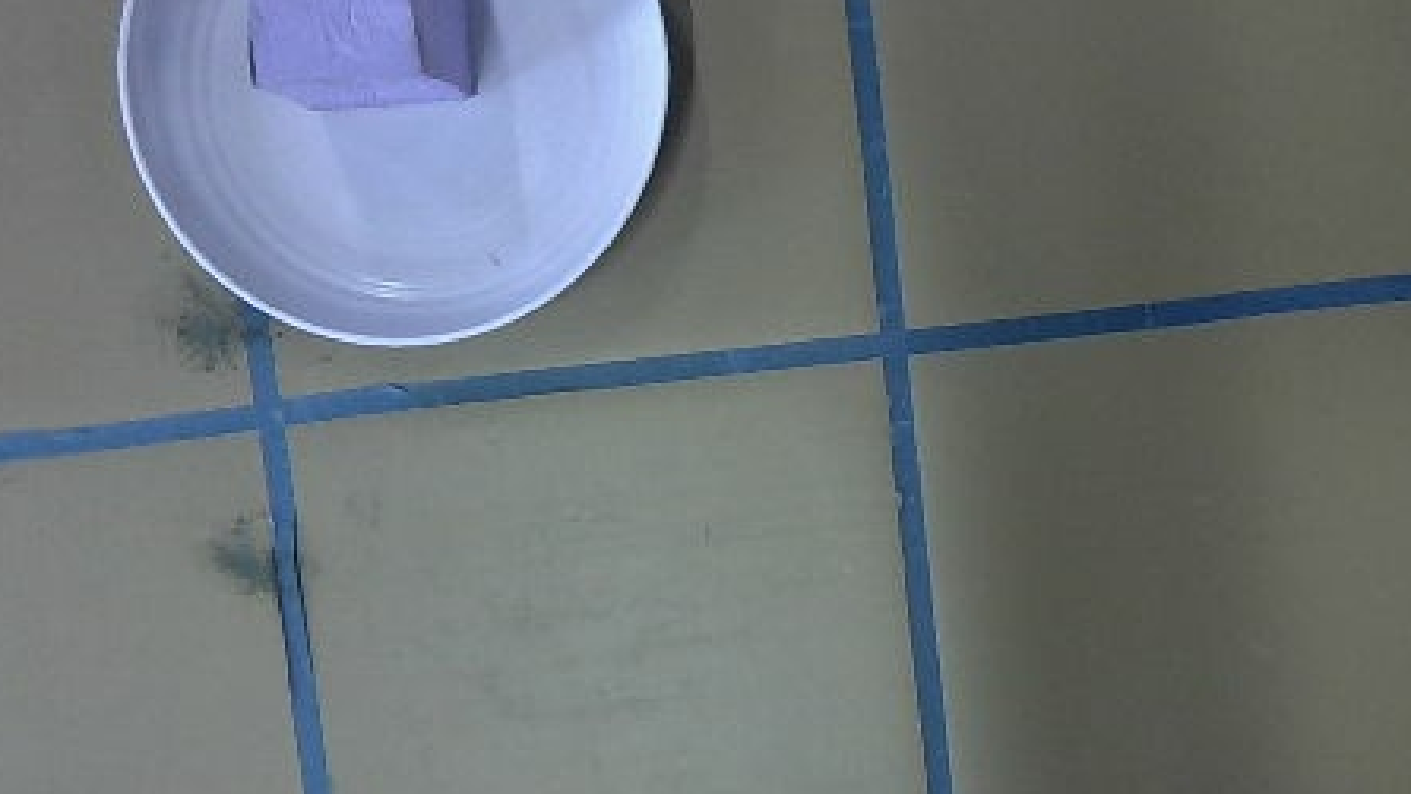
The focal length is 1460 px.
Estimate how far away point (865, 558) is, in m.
0.562
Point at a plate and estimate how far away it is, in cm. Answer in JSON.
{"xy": [378, 226], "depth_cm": 54.9}
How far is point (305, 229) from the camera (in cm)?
54.6
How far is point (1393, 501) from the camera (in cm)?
56.2
